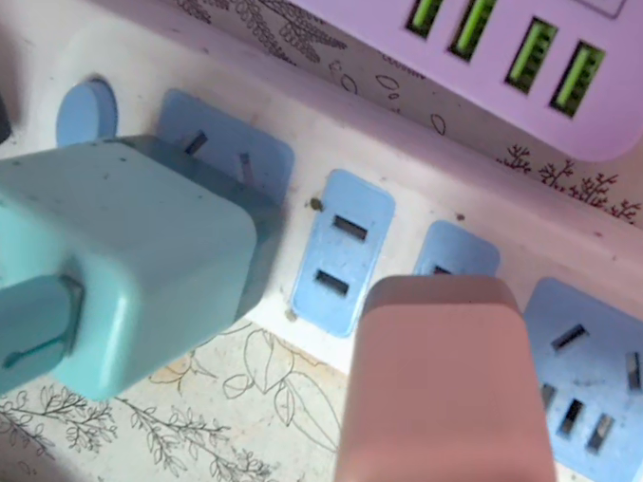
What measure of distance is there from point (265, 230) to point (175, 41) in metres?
0.044

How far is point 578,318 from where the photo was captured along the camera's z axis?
0.395 feet

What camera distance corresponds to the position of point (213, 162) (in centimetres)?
14.8

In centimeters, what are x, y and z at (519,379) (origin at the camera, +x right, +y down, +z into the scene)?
(2.6, 1.6, 8.0)

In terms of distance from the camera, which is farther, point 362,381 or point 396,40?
point 396,40

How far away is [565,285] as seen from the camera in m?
0.120

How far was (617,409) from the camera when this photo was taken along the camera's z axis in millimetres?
121

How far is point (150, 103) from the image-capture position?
0.497 feet

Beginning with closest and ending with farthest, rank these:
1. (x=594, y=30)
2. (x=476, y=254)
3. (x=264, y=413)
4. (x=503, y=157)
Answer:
(x=594, y=30), (x=476, y=254), (x=503, y=157), (x=264, y=413)

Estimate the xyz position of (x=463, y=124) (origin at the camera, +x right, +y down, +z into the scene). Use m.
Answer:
(0.035, -0.027, 0.150)

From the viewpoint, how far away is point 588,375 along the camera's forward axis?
0.400 ft

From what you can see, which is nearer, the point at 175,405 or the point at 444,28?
the point at 444,28

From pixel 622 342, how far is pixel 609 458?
0.024 m

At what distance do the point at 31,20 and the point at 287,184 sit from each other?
7.1 cm

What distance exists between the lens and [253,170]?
14.4 centimetres

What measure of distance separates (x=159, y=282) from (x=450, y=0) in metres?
0.069

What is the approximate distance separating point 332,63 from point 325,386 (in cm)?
8.4

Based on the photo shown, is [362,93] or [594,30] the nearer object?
[594,30]

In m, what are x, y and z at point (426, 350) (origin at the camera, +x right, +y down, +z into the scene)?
(0.015, 0.014, 0.086)

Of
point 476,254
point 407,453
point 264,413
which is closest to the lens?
point 407,453

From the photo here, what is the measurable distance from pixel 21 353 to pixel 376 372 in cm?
5.3

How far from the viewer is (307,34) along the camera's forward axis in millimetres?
162

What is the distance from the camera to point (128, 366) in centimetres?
11.3
